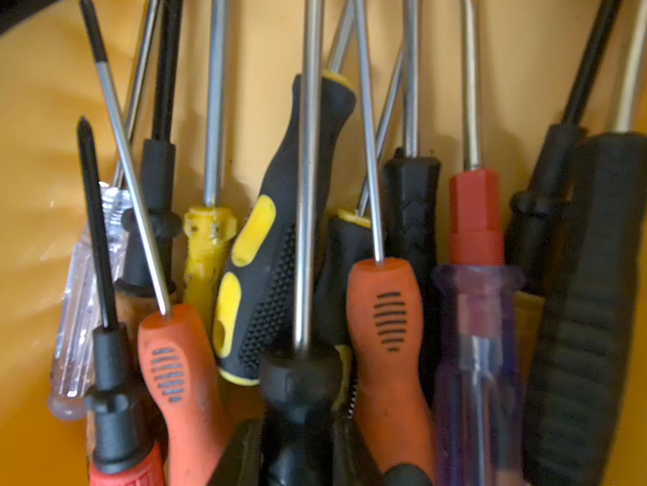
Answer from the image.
Q1. In the camera view, does sliding the black-handled screwdriver at (536,206) toward the orange-handled screwdriver at (174,348) mean moving it right or left?
(A) left
(B) right
A1. (A) left

Q2. To switch this shot from landscape to portrait, suppose you rotate it a quarter turn to the right, clockwise. Would the black-handled screwdriver at (536,206) then sit above or below the orange-handled screwdriver at (174,348)?
(A) above
(B) below
A2. (B) below

